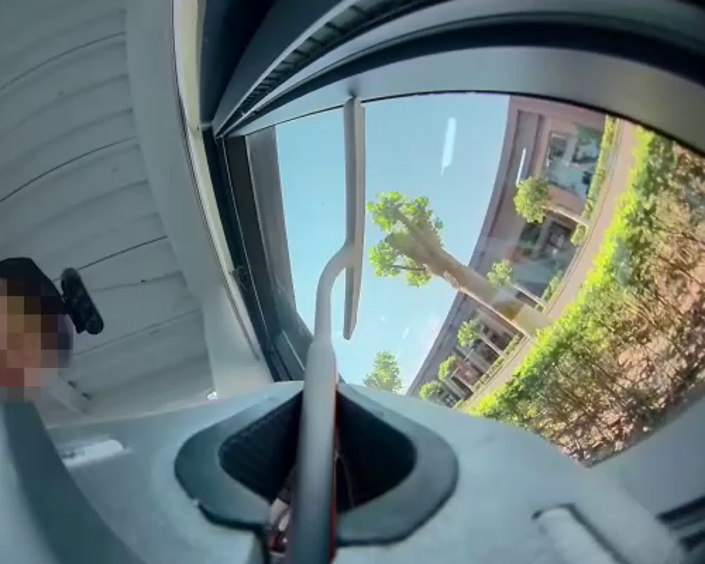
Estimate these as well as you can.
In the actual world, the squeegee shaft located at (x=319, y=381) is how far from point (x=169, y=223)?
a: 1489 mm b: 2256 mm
a
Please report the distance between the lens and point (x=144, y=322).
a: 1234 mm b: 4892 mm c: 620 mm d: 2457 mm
a
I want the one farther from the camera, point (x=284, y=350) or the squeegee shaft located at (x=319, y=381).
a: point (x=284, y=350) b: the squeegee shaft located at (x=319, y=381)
a
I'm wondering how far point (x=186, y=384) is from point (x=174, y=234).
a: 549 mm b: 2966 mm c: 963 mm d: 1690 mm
d
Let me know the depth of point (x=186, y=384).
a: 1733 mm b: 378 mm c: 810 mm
a
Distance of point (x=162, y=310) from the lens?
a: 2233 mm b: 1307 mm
b
